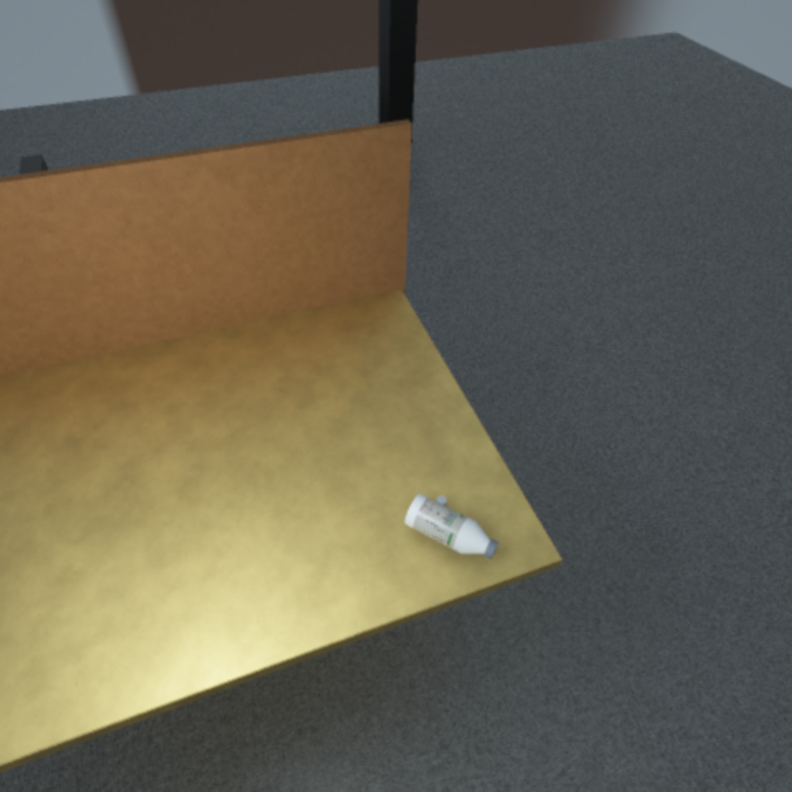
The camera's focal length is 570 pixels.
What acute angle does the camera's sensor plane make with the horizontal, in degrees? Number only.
41

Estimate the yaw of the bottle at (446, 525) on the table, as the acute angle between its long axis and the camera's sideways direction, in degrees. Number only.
30

